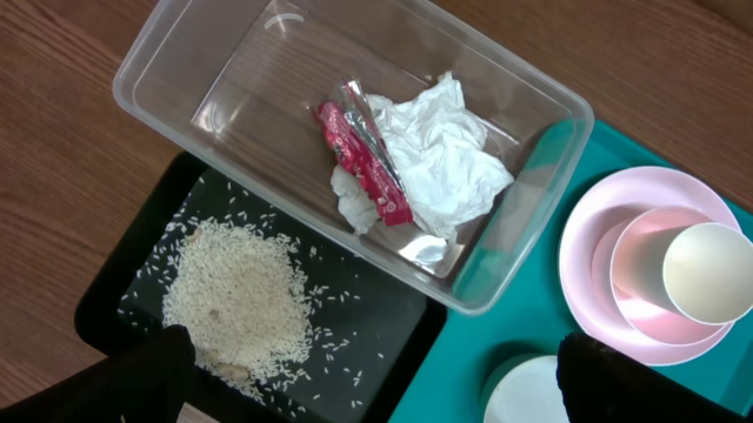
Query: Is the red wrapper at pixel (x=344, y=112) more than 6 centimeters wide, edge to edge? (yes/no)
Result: No
